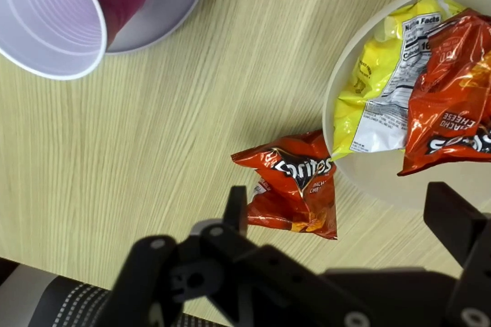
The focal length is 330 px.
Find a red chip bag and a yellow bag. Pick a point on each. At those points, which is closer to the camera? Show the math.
Red chip bag: pixel (292, 205), depth ≈ 36.5 cm
Yellow bag: pixel (371, 110), depth ≈ 29.2 cm
Depths: 29.2 < 36.5
Answer: yellow bag
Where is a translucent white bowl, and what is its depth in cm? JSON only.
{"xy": [483, 180], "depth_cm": 34.9}
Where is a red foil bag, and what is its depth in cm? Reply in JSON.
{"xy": [473, 121], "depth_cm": 24.8}
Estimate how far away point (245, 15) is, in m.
0.32
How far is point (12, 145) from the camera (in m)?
0.46
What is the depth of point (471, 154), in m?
0.27
